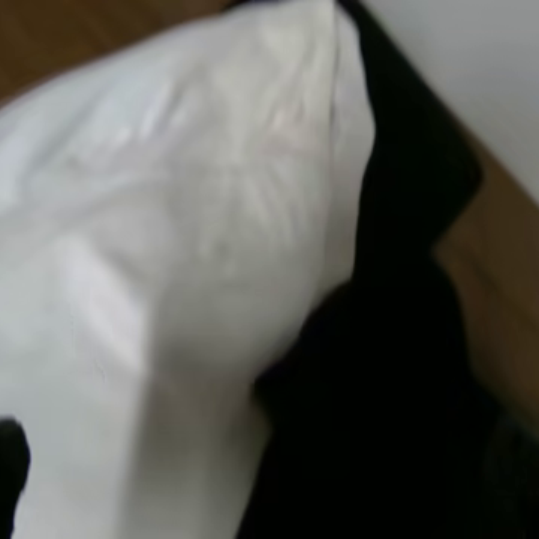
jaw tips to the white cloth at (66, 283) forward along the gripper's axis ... 9.4 cm
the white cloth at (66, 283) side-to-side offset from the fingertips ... left by 7.3 cm
